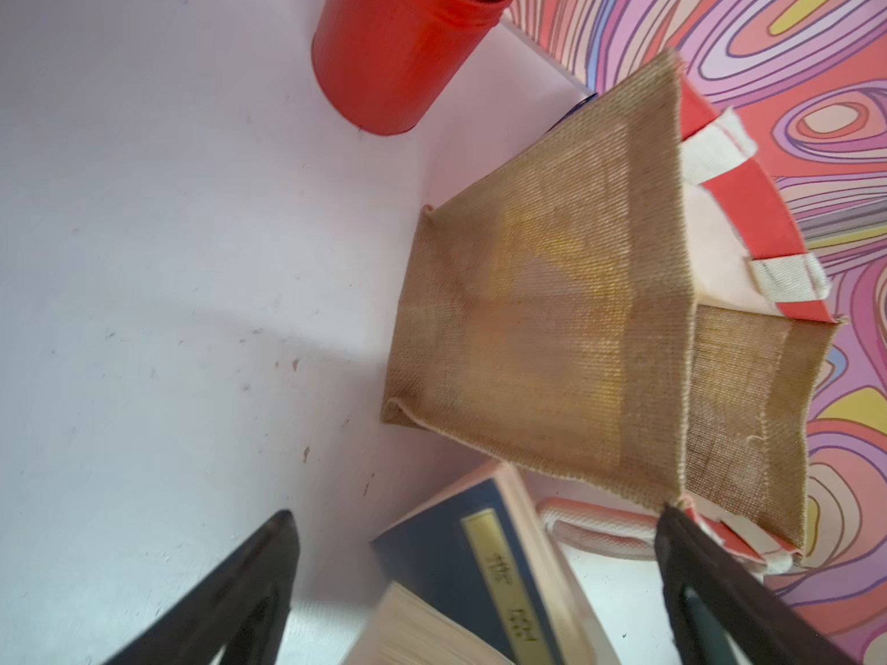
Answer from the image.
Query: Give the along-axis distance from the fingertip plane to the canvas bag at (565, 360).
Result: About 107 mm along the axis.
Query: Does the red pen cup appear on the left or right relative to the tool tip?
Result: That's left.
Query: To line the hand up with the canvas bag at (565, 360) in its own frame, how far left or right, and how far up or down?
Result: It's 48 mm to the right and 22 mm down.
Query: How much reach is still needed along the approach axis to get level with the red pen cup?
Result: Looks like 236 mm.
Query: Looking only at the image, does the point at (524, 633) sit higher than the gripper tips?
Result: No.
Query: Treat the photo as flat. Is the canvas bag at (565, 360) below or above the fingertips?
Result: In the photo, the canvas bag at (565, 360) is above the fingertips.
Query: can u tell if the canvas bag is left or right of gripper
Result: For the canvas bag, it's right.
